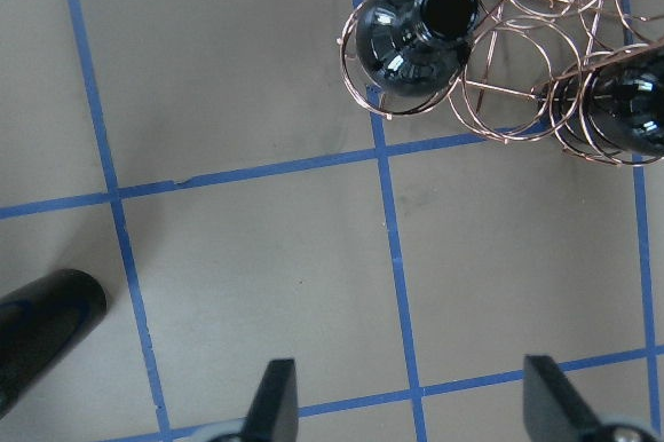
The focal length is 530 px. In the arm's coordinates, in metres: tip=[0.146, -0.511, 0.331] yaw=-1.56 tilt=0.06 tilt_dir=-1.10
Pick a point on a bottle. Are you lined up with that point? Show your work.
Bottle: at (416, 24)
Going straight down, the gripper lands at: (363, 218)
Error right in the picture ≈ 0.016 m
Error up in the picture ≈ 0.122 m
Picture right, in the arm's axes = (cos(yaw), sin(yaw)) = (cos(-1.56), sin(-1.56)) = (0.011, -1.000)
Picture up, in the arm's axes = (-sin(yaw), cos(yaw)) = (1.000, 0.011)
Move = error right · picture right + error up · picture up = 0.016 · (0.011, -1.000) + 0.122 · (1.000, 0.011) = (0.122, -0.015) m
Target = tip + move = (0.146, -0.511) + (0.122, -0.015) = (0.268, -0.526) m
Length of the move = √(0.122² + (-0.015)²) = 0.123 m
Lined up (within 0.02 m)? 0.123 ≥ 0.02, so no
